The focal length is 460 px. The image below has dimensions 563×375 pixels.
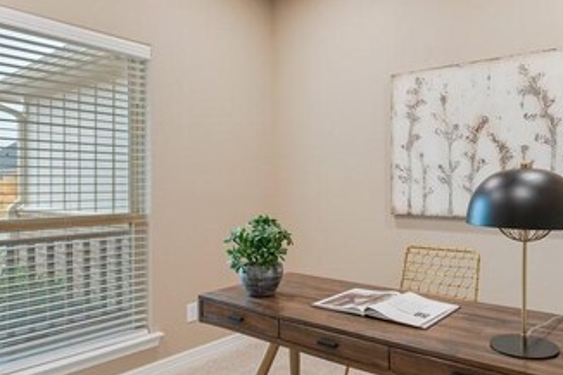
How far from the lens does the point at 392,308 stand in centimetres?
161

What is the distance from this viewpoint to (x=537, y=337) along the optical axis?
1287mm

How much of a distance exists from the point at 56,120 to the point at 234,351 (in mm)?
1926

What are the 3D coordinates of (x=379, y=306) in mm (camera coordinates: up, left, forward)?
(-425, -360, 1619)

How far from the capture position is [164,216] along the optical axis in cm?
311

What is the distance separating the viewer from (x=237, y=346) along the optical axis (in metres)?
3.52

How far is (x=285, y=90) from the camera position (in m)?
3.68

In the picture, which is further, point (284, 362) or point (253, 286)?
point (284, 362)

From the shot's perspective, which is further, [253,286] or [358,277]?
[358,277]

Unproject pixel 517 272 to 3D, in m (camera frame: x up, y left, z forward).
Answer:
(-0.47, -1.32, 2.39)

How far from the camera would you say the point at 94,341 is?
2.83m

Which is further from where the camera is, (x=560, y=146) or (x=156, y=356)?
(x=156, y=356)

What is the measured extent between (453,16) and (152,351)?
277 cm

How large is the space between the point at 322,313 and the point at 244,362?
1.80 meters

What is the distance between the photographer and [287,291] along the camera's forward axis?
199 centimetres

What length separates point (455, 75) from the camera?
8.53ft

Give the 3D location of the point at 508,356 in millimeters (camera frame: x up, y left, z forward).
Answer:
(-458, -618, 1171)

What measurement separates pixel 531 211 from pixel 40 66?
2.48m

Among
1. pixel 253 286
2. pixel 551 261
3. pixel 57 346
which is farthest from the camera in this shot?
pixel 57 346

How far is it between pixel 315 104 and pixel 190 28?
39.1 inches

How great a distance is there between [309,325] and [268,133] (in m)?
2.36

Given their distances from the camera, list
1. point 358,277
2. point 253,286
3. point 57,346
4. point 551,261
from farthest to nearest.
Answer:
point 358,277, point 57,346, point 551,261, point 253,286

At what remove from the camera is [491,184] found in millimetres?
1199
